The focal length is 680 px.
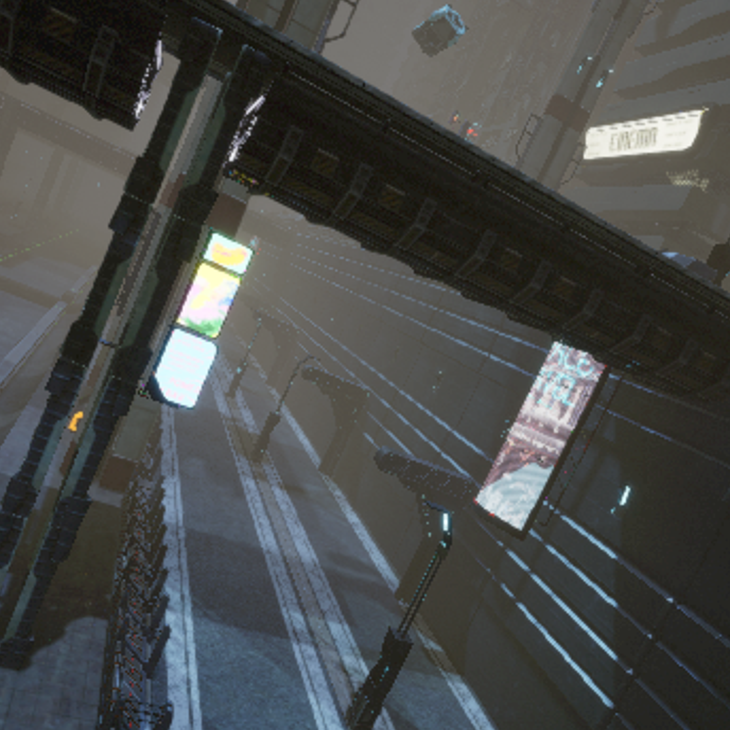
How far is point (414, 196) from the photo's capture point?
12815mm

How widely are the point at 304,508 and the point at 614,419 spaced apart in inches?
565

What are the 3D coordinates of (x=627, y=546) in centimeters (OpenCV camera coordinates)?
(648, 454, 1695)

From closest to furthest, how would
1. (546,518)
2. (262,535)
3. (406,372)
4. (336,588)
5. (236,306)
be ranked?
(546,518)
(336,588)
(262,535)
(406,372)
(236,306)

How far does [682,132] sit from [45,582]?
39.0 metres

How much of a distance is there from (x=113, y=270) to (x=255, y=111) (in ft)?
12.0

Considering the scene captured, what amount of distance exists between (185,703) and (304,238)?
51.0 metres

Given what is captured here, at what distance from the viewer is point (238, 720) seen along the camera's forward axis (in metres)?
14.0

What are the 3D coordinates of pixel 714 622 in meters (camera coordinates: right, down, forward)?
(7.36, 5.48, 14.46)

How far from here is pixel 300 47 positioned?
10.2 metres

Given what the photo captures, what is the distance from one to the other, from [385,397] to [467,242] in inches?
799

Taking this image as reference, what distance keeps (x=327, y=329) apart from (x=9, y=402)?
22159 mm

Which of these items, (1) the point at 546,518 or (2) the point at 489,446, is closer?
(1) the point at 546,518

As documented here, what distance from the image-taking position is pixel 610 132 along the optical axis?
4451 cm

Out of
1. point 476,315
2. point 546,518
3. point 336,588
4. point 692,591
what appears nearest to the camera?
point 692,591

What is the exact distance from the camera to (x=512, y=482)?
21557mm

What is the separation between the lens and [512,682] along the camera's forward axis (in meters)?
18.6

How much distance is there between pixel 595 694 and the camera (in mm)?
15807

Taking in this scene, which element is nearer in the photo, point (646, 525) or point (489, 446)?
point (646, 525)

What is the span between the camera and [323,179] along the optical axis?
1201cm

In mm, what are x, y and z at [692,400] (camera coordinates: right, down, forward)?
(7850, 880, 16608)

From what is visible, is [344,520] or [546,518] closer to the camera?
[546,518]

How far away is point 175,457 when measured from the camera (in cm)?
2749
